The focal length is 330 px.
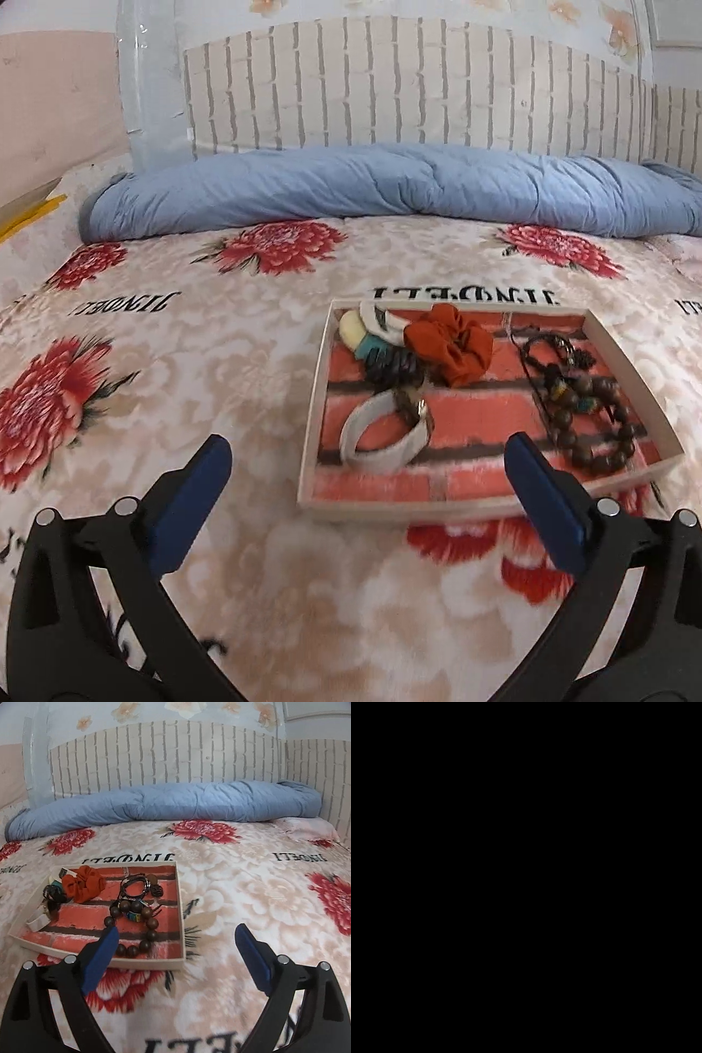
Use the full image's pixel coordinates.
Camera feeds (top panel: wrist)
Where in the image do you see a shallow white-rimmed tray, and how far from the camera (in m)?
(313, 432), 0.244 m

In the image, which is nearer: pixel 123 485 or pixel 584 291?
pixel 123 485

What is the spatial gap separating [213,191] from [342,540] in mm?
775

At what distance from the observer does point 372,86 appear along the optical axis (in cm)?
83.4

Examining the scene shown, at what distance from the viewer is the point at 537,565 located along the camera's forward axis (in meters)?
0.167

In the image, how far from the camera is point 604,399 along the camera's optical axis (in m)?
0.243

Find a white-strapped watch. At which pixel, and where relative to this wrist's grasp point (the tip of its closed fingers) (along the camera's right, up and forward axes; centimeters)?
(385, 432), offset (2.3, -3.5, 13.6)

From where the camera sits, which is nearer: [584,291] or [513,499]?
[513,499]

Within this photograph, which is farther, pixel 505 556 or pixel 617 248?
pixel 617 248

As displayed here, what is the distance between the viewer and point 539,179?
646 mm

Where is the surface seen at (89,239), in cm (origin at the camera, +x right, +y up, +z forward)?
(-80.0, 33.1, 73.9)

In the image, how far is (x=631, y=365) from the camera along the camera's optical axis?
0.869ft

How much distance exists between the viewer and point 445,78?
790mm

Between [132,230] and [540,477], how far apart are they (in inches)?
39.09

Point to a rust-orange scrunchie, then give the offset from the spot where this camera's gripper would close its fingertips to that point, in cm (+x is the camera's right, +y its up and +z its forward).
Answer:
(453, 343), offset (8.7, 3.8, 16.1)

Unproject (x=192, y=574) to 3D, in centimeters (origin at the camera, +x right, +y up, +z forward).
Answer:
(-11.2, -15.5, 17.3)

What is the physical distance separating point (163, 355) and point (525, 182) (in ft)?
2.664

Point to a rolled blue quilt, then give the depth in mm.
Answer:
(394, 187), 668 mm

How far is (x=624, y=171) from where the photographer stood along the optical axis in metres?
0.601

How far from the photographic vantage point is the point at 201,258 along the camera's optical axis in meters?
0.597

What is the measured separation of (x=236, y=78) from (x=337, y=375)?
1.136 metres
